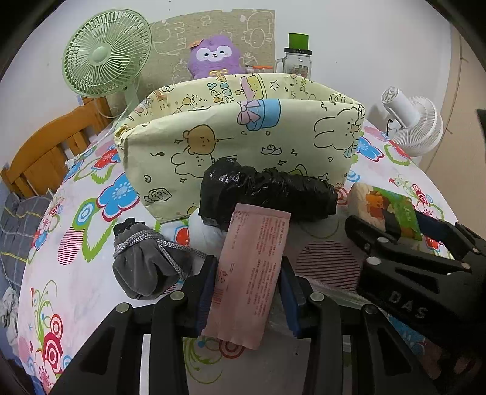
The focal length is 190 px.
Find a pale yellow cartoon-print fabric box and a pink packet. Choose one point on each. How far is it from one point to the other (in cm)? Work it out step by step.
Pale yellow cartoon-print fabric box: pixel (178, 132), depth ~ 9.8 cm
Pink packet: pixel (248, 268), depth ~ 10.8 cm
Gap across the image ~ 9.1 cm
Depth gap = 10.8 - 9.8 = 1.0 cm
Total distance = sqrt(gap across the image**2 + depth gap**2) = sqrt(9.1**2 + 1.0**2) = 9.2 cm
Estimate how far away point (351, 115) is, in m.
0.11
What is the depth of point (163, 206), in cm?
14.7
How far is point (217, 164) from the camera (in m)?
0.12
